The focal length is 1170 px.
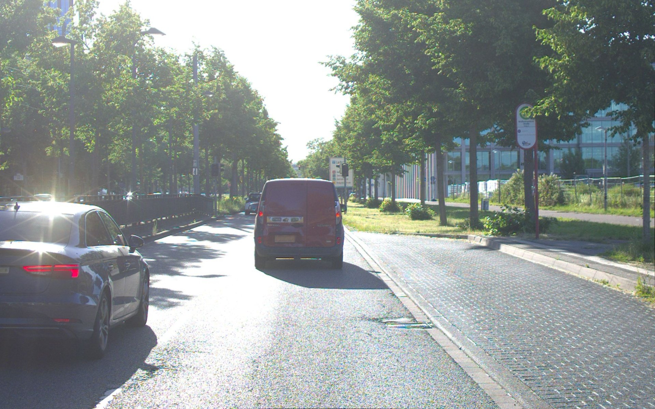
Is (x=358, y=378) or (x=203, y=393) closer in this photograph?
(x=203, y=393)

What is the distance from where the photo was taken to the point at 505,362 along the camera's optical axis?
1040 centimetres

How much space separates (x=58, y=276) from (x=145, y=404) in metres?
1.47

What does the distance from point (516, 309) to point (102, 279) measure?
6.50 meters

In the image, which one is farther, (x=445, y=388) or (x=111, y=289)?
(x=111, y=289)

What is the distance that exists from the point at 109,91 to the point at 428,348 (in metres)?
20.5

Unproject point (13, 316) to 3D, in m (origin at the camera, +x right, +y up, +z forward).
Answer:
(-2.41, -0.89, 9.02)

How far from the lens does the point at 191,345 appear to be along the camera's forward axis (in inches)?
462

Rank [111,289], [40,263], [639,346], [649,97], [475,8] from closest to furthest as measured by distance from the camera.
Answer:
[40,263] < [111,289] < [639,346] < [649,97] < [475,8]

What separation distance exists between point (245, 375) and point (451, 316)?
5107mm

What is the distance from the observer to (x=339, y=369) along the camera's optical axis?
33.2ft

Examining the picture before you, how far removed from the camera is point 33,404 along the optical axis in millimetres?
8287

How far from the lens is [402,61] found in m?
40.4

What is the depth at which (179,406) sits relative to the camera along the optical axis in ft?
27.2

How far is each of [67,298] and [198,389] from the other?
129cm

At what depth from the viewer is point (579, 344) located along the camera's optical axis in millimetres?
11524

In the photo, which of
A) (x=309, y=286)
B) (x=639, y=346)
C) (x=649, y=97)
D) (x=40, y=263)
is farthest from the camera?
(x=649, y=97)

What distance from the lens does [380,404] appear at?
27.6 feet

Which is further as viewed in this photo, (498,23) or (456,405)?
(498,23)

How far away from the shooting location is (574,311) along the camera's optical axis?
47.6ft

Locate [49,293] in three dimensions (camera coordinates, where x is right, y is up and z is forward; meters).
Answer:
(-2.17, -0.73, 9.18)

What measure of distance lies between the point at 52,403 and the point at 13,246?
1583 millimetres

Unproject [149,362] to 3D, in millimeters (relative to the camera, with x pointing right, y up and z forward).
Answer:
(-1577, -1449, 10511)
